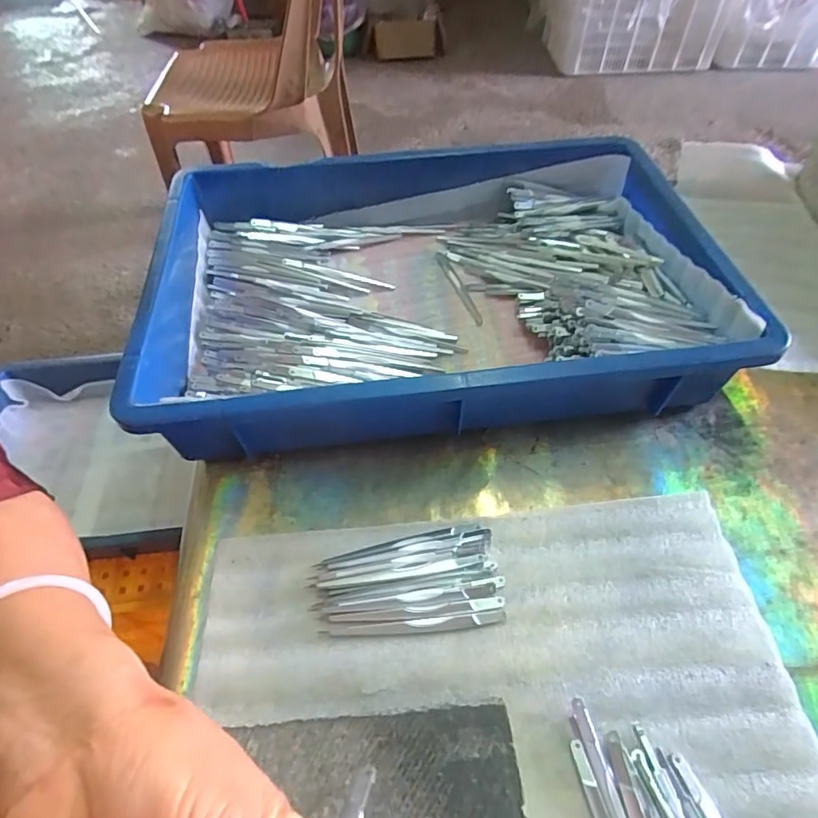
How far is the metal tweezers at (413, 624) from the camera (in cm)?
30.4
